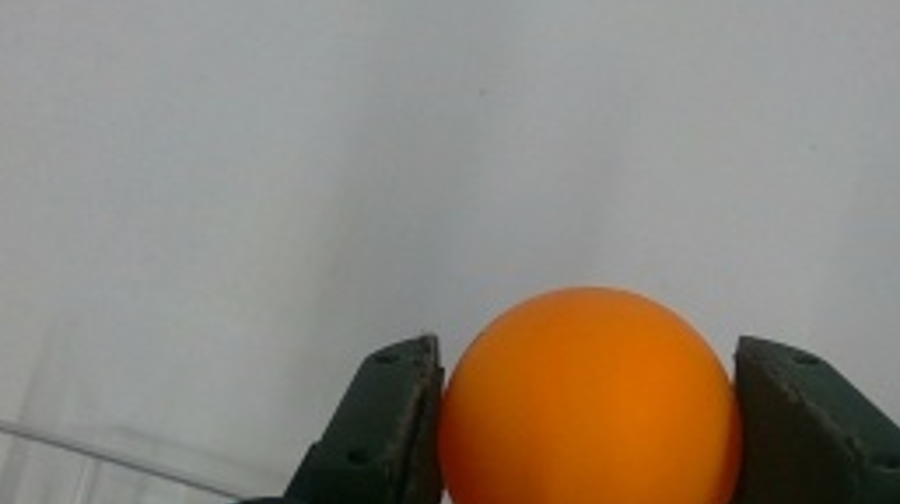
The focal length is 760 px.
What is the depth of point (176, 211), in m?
0.32
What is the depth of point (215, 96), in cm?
32.2
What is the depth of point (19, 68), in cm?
34.2
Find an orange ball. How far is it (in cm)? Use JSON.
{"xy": [590, 407], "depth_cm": 7.7}
